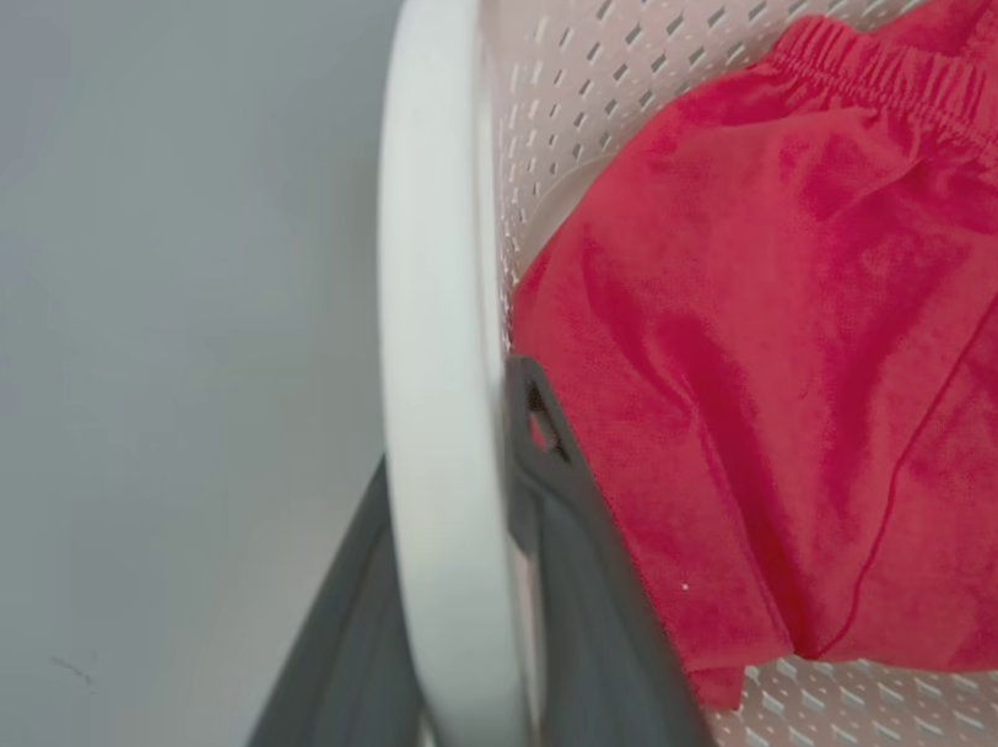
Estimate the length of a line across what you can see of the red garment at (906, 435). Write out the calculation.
Actual size ~ 15.9 cm
Edge pixels: (856, 33), (936, 668)
Apparent size = sqrt((936 - 856)**2 + (668 - 33)**2) = 640 px
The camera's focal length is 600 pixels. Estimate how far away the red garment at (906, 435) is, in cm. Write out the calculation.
Distance = focal length * actual size / apparent size = 600 * 15.9 / 640 = 14.9 cm
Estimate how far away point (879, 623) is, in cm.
14.7
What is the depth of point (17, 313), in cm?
20.9
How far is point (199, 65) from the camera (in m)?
0.219
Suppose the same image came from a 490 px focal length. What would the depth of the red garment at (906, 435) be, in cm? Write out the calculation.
Distance = focal length * actual size / apparent size = 490 * 15.9 / 640 = 12.2 cm
